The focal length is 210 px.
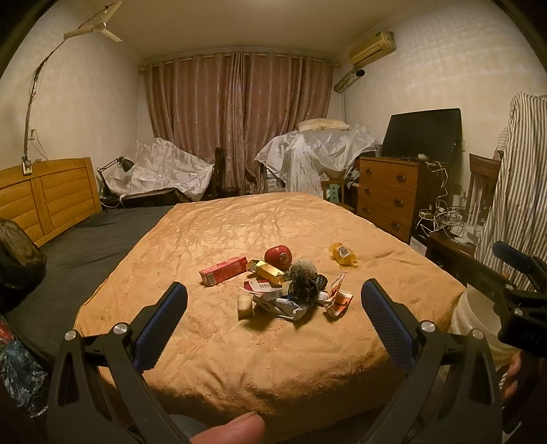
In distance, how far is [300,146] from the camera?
85.21 inches

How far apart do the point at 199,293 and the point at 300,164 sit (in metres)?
1.913

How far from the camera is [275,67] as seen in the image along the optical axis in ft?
7.693

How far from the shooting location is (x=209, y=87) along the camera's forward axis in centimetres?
226.5

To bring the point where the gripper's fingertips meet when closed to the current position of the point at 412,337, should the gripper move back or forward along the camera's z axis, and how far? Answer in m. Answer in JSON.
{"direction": "back", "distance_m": 0.068}

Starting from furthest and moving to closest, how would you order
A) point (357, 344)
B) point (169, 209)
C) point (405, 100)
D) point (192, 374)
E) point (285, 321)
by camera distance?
point (405, 100), point (169, 209), point (285, 321), point (357, 344), point (192, 374)

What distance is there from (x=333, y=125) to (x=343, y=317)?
252.5 cm

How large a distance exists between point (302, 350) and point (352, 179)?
2.066 m

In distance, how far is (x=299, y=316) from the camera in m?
0.359

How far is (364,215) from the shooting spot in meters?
1.881

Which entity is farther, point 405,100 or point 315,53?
point 315,53

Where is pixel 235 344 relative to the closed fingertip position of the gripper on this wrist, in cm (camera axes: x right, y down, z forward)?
(-7.2, 16.7, 18.1)

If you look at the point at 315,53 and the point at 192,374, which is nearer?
the point at 192,374

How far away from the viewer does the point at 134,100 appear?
1953 mm

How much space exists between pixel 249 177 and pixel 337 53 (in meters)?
2.394

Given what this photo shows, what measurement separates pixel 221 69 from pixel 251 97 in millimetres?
626

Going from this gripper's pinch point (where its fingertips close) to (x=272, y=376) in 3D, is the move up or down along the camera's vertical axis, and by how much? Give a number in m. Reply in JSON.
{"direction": "down", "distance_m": 0.191}

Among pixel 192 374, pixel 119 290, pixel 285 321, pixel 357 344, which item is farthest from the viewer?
pixel 119 290

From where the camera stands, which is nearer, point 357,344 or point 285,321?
point 357,344

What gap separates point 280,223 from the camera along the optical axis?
92.2 centimetres

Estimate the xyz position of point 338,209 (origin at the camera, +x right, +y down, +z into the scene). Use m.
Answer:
(0.326, -0.089, 1.093)

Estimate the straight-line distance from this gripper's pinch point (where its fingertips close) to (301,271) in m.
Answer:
0.290

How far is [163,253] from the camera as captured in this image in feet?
2.171

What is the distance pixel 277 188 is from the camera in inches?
94.09

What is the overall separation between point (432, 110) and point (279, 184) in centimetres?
182.1

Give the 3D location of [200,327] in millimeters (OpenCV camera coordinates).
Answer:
(-145, 193, 346)

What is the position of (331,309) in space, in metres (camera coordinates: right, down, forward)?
(0.102, 0.159, 0.367)
